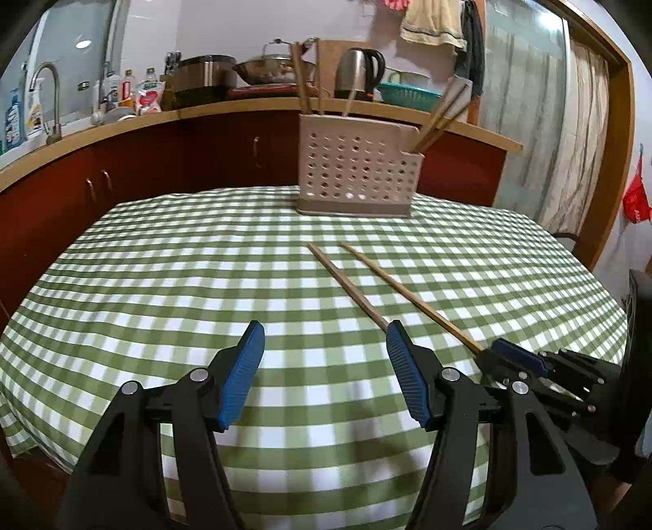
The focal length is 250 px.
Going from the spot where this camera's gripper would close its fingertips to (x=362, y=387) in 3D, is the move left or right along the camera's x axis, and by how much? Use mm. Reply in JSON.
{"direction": "right", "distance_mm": 25}

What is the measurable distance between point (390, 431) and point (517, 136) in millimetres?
1790

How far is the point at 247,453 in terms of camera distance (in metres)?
0.107

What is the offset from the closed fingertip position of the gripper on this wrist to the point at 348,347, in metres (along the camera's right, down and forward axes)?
(0.017, 0.028, 0.049)

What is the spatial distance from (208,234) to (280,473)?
286 mm

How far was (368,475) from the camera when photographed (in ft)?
0.332

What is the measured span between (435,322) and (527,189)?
1.728 m

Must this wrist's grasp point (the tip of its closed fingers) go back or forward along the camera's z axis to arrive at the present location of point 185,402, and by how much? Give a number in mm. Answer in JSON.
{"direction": "back", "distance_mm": 77}

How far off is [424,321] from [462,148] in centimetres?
62.6

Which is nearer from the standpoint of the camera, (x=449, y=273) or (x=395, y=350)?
(x=395, y=350)

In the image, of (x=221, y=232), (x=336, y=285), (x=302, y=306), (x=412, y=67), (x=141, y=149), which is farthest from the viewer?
(x=412, y=67)

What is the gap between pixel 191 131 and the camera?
702 mm

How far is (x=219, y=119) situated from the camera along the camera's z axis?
669 millimetres

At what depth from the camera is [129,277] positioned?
220 mm

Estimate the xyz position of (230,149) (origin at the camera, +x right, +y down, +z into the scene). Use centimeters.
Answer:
(-31.4, -37.6, 72.4)

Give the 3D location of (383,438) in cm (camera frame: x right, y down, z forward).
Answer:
(3.4, 10.6, 12.2)

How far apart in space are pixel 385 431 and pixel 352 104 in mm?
705

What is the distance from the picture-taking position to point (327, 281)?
0.244 meters

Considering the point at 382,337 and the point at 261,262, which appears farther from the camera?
the point at 261,262

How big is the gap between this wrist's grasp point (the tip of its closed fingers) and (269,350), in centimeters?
6.5

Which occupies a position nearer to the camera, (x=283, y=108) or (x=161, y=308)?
(x=161, y=308)

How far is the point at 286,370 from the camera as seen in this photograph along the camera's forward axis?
6.30 inches

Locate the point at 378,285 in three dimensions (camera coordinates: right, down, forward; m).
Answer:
(0.052, 0.022, 0.245)

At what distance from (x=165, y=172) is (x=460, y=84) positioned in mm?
872

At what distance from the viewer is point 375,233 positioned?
336 mm

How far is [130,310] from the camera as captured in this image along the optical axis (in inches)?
7.07

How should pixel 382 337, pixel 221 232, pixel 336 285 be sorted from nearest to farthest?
pixel 382 337
pixel 336 285
pixel 221 232
